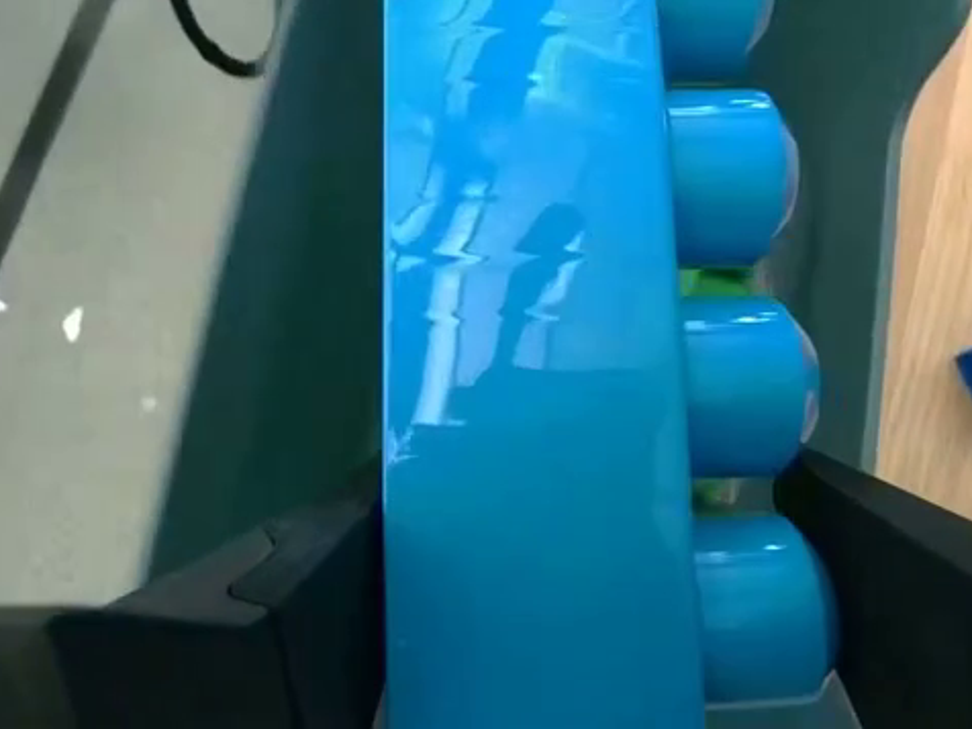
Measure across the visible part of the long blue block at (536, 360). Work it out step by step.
Real span ~ 3.5 cm
Edges: (387, 364), (681, 358)
Span in pixels = sqrt((681 - 387)**2 + (364 - 358)**2) = 294 px
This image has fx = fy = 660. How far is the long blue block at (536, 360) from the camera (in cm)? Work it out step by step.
Distance from the camera = focal length * real span / span in pixels = 660 * 3.5 / 294 = 7.9 cm
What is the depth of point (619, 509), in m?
0.07
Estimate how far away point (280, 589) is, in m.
0.06
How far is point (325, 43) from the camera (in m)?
0.15
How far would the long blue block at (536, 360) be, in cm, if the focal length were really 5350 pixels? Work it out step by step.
Distance from the camera = focal length * real span / span in pixels = 5350 * 3.5 / 294 = 63.7 cm
